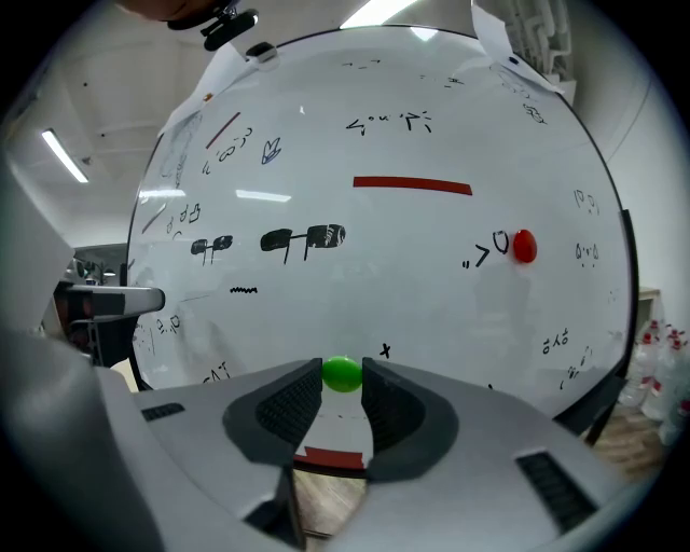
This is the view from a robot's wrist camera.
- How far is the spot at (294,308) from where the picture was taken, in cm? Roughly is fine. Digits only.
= 13
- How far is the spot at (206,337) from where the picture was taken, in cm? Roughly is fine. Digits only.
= 15
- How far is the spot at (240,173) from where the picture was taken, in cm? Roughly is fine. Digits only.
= 15
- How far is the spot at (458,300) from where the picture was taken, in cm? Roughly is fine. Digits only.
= 11
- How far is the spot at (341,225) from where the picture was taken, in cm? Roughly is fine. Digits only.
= 13
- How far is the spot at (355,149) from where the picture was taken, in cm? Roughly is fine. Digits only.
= 13
